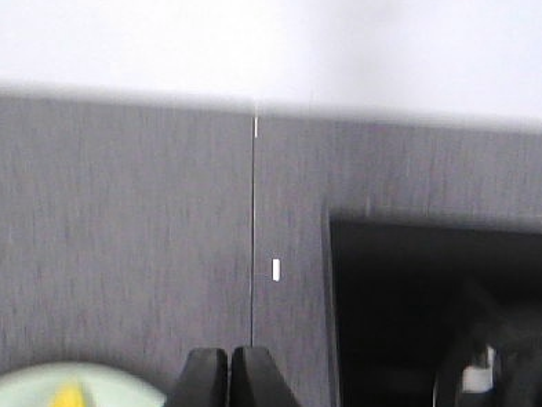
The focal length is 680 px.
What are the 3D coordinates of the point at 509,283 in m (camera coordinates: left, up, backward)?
(-0.177, -0.060, -0.520)

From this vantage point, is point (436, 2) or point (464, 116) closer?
point (436, 2)

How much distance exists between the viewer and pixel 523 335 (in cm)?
47.8

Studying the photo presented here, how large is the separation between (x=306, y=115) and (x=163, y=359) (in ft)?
0.830

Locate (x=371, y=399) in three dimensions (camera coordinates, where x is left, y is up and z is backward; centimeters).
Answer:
(-6.6, -13.0, -45.3)

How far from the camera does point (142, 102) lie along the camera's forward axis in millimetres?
580

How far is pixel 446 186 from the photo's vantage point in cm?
57.1

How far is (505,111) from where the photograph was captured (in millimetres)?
604

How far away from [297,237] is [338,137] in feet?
0.360

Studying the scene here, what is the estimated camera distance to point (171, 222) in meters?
0.516

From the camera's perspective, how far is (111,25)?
0.523 meters

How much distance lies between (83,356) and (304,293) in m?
0.161

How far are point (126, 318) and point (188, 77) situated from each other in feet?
0.701

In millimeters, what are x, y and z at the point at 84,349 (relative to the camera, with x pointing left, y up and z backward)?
(125, -98, -448)

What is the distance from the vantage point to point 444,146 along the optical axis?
1.948ft

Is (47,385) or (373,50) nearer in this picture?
(47,385)

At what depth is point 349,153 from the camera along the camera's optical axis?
576 millimetres

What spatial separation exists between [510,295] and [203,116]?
0.924 feet

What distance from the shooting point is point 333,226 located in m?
0.532

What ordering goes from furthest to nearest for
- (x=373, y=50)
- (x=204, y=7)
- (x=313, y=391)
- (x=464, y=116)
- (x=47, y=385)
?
(x=464, y=116)
(x=373, y=50)
(x=204, y=7)
(x=313, y=391)
(x=47, y=385)

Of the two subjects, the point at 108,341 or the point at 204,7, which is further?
the point at 204,7

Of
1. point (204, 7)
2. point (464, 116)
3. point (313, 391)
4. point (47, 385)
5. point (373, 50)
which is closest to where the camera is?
point (47, 385)

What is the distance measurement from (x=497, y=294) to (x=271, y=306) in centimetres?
16.9
